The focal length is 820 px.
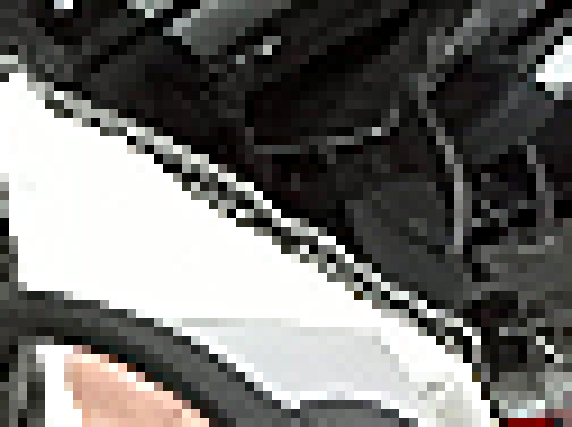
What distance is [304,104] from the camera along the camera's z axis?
1.443 m

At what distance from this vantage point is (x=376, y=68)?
1.375 m

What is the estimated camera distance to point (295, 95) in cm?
146.6

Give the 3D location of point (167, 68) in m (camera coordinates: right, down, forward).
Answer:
(-0.283, -0.346, 1.932)

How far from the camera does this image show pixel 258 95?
4.908 feet

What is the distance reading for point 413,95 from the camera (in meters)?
1.282

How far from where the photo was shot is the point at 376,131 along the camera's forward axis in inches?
55.05

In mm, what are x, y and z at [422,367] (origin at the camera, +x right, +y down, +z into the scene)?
(90, 104, 560)

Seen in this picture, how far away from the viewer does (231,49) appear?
148.6cm

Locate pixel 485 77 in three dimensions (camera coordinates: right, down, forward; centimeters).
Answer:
(32.1, -22.2, 139.8)

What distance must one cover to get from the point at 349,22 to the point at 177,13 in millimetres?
308

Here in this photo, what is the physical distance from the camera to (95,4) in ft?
3.964

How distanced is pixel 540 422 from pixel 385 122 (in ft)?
4.355

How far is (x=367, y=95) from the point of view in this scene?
138.7cm
